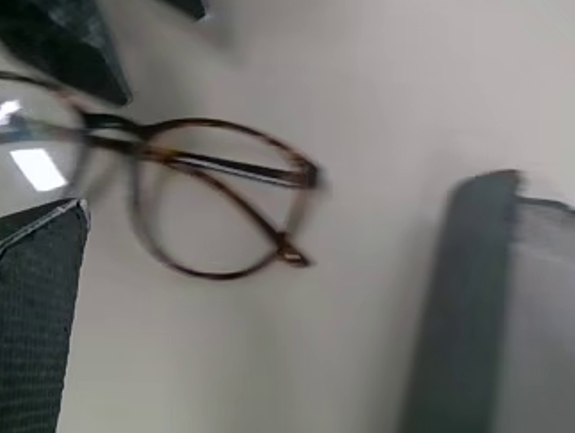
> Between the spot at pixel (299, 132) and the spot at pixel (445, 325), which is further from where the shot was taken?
The spot at pixel (299, 132).
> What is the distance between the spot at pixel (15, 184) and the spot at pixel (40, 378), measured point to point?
Approximately 5.6 inches.
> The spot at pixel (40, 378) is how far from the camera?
Approximately 3.2 inches.
